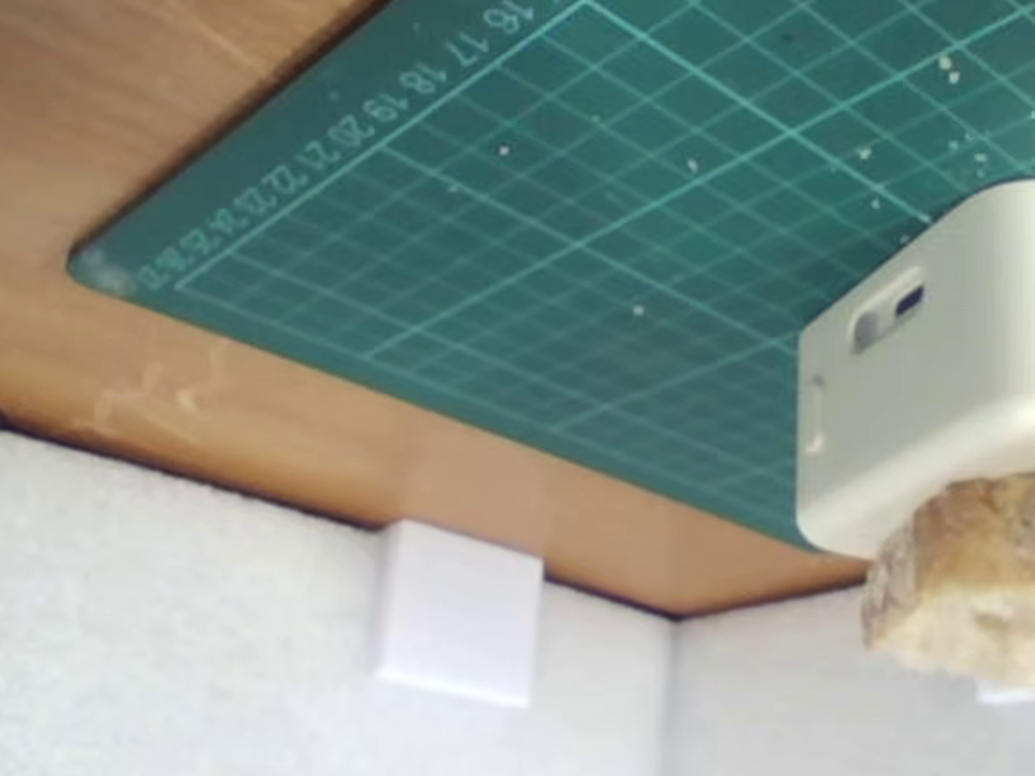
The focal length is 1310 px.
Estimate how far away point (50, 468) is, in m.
0.501
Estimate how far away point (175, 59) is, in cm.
31.3
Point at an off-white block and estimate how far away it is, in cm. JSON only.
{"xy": [459, 603], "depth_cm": 59.9}
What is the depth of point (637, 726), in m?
0.669
